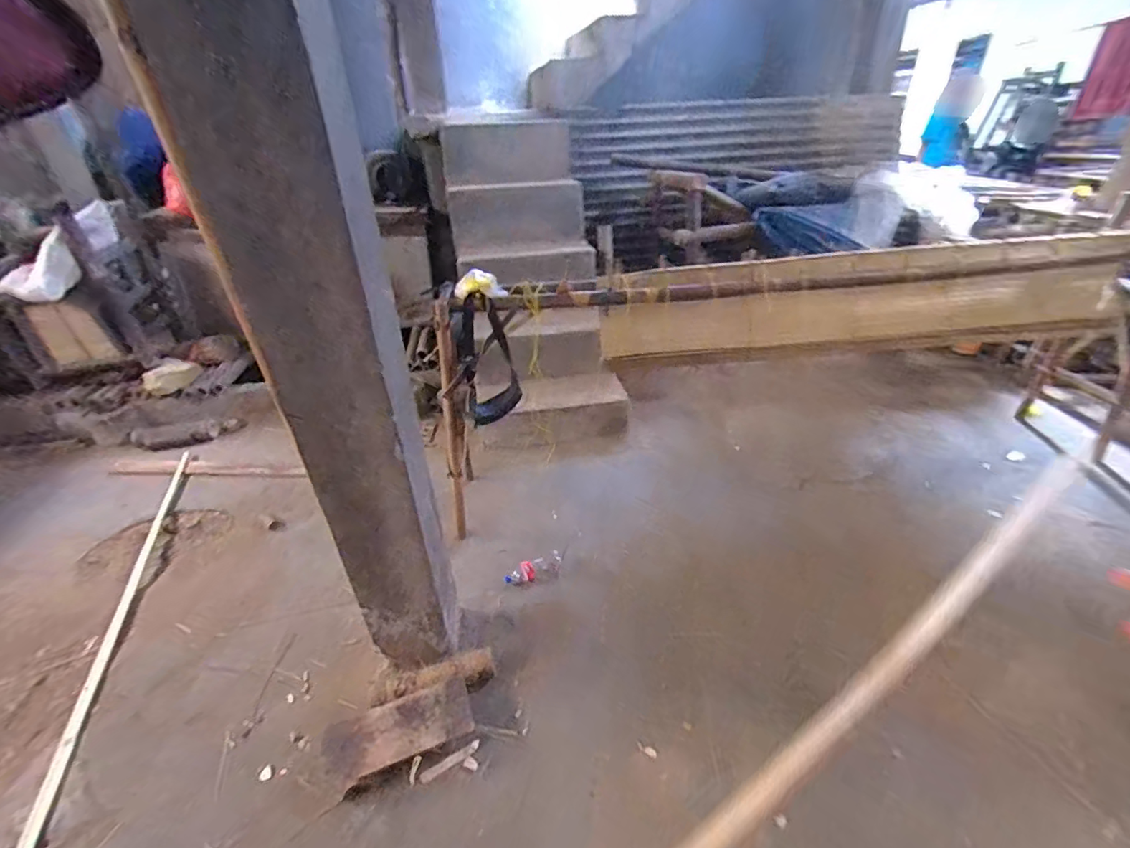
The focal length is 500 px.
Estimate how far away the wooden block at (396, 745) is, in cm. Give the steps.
Edges: (320, 772), (469, 696)
Actual size ≈ 42.0 cm
Apparent size = sqrt((469 - 320)^2 + (772 - 696)^2) = 167 px
Distance = focal length * actual size / apparent size = 500 * 42.0 / 167 = 125.7 cm
